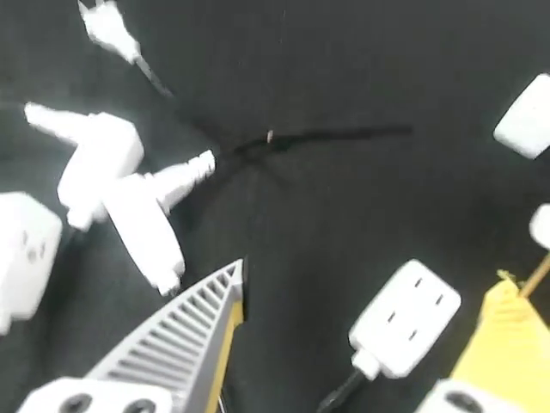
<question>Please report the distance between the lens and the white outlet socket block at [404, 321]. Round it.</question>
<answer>0.18 m</answer>
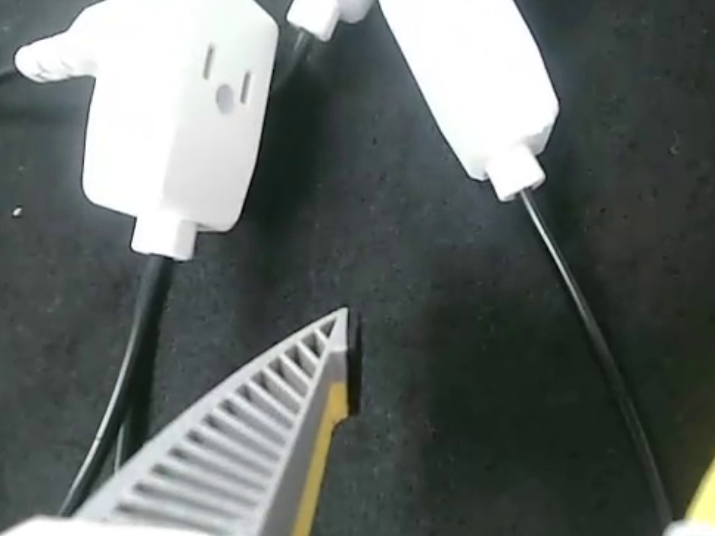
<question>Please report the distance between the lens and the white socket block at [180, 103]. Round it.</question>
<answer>0.12 m</answer>
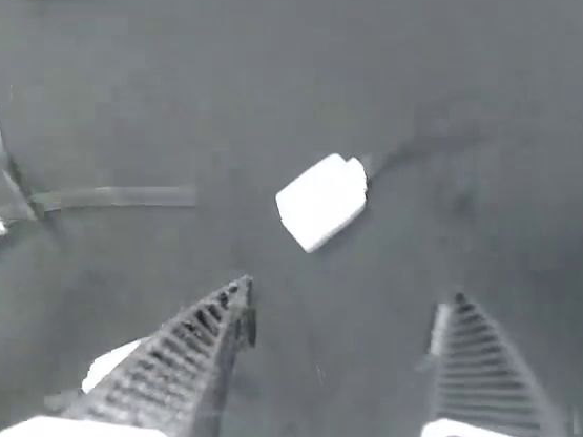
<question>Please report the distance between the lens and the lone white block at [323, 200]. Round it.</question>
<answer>0.29 m</answer>
